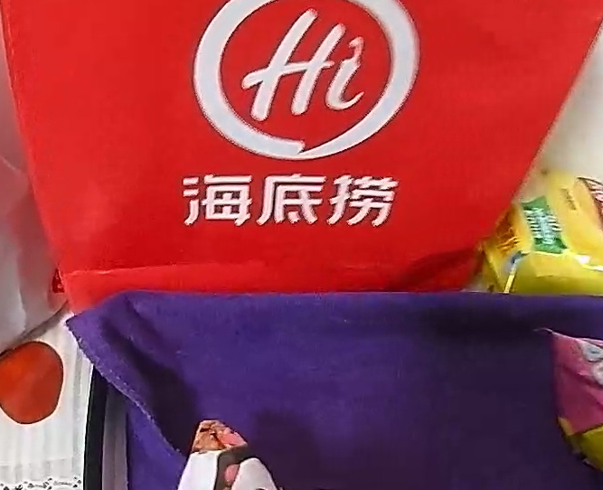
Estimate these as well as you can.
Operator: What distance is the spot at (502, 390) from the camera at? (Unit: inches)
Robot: 11.3 in
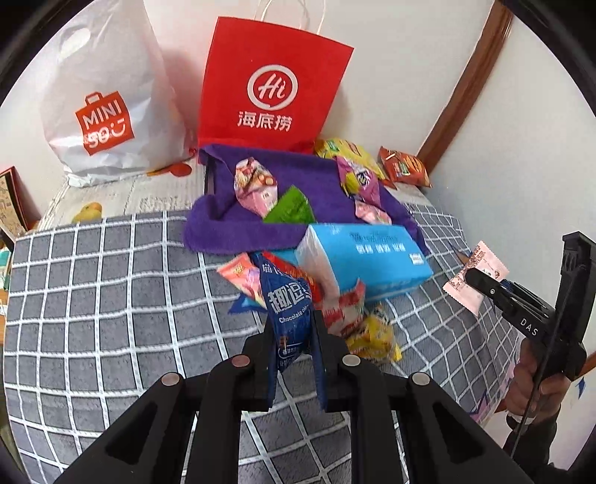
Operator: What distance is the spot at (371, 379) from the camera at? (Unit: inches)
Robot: 2.5 in
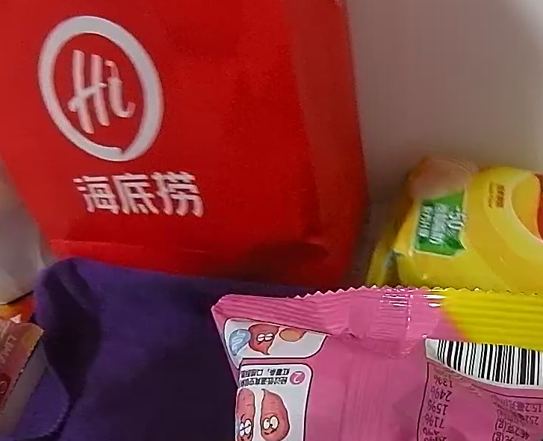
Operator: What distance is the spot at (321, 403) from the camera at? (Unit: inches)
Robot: 3.0 in
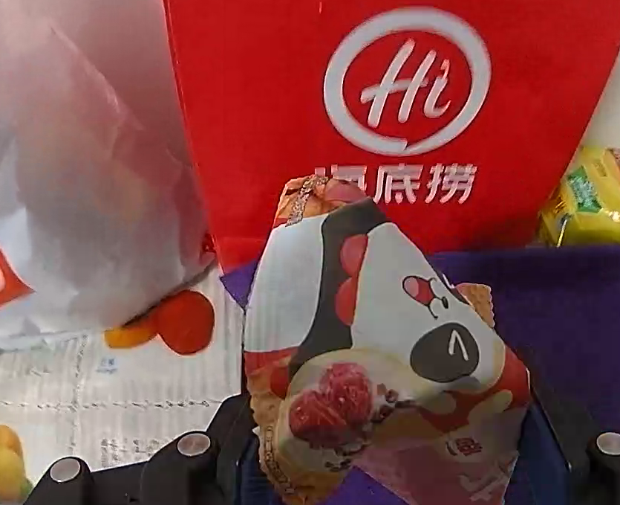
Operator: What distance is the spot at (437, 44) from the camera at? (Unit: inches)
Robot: 7.6 in
